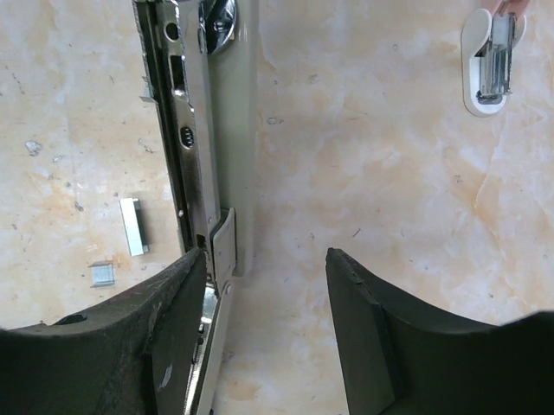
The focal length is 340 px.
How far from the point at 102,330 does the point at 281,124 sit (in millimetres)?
179

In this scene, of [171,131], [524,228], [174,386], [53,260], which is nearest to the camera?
[174,386]

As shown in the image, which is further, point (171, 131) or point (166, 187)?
point (166, 187)

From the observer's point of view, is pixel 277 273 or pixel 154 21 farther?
pixel 277 273

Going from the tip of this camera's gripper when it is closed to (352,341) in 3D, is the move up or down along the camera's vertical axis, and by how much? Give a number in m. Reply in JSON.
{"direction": "down", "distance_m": 0.020}

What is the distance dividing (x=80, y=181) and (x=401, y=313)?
0.648 ft

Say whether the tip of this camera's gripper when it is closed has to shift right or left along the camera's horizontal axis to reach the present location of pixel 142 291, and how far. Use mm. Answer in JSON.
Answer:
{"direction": "left", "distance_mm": 34}

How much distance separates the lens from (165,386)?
0.297 feet

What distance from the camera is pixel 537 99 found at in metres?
0.244

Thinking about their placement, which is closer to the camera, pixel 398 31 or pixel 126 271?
pixel 126 271

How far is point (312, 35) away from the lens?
22.1cm

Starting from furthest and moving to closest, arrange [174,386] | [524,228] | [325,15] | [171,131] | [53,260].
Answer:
[524,228], [325,15], [53,260], [171,131], [174,386]

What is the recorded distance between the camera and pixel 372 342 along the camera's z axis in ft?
0.276

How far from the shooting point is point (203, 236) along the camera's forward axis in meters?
0.152

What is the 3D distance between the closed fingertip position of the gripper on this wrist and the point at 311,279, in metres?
0.082

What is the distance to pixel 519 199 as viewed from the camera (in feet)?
0.795

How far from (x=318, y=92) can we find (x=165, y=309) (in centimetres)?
17.7

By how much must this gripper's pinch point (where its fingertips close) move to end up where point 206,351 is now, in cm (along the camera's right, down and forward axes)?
(-3.3, 5.3, 2.5)

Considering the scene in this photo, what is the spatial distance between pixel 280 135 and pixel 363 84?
0.221 feet

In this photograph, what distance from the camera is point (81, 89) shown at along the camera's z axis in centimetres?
20.3

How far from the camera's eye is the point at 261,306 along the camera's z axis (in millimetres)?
218

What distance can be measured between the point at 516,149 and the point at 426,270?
110mm

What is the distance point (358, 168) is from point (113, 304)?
17.8 centimetres

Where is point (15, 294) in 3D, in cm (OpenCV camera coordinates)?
(-15.5, 5.0, 19.9)

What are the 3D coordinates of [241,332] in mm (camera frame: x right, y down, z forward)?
(-22, 78, 217)

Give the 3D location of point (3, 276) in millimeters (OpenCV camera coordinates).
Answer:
(-161, 39, 198)

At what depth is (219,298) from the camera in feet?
0.566
